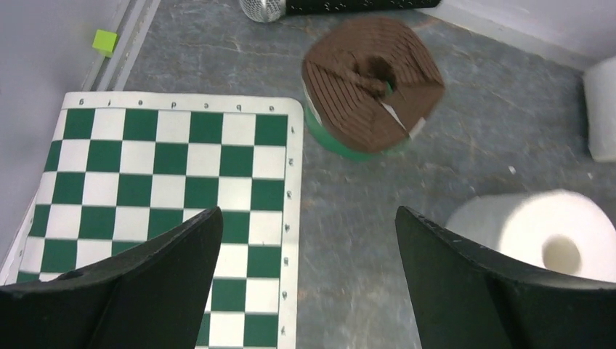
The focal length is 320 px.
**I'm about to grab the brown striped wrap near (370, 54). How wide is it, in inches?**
4.2 in

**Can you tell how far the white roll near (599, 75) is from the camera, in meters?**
0.340 m

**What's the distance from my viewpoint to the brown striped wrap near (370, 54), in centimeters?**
26.1 cm

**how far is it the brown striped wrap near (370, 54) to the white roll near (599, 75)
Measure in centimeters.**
27.6 cm

